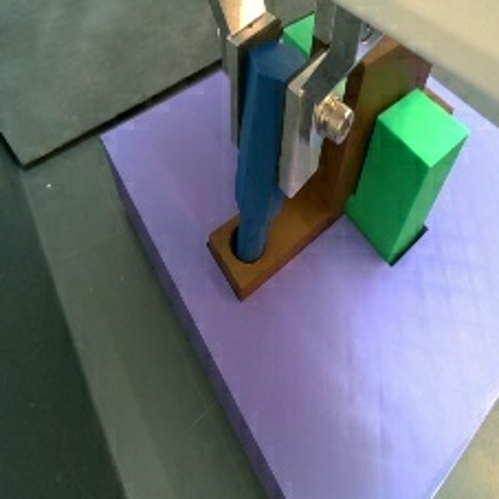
how wide would u say the green block at column 416, row 143 is -> ~37 mm.
depth of the green block at column 416, row 143 -> ~152 mm.
